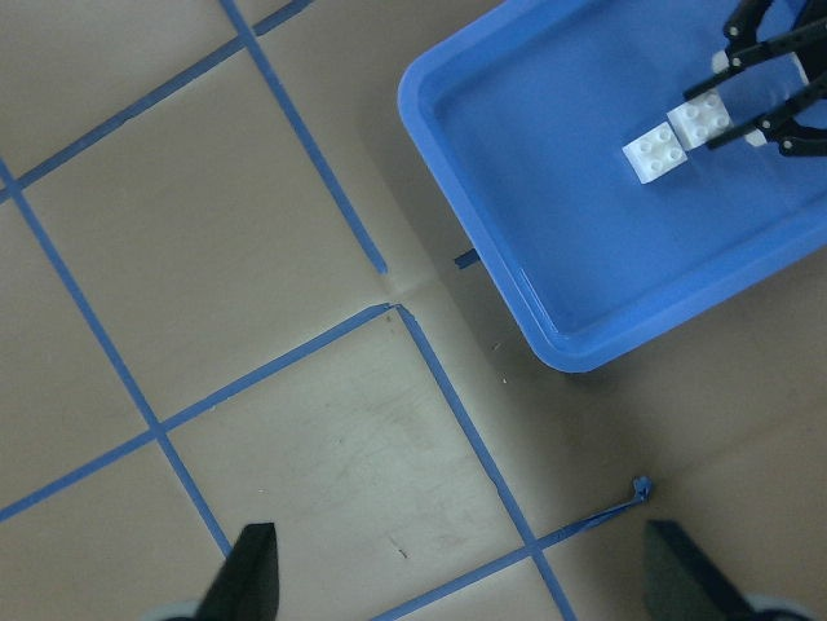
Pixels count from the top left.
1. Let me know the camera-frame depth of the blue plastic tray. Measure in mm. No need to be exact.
It's 470 millimetres away.
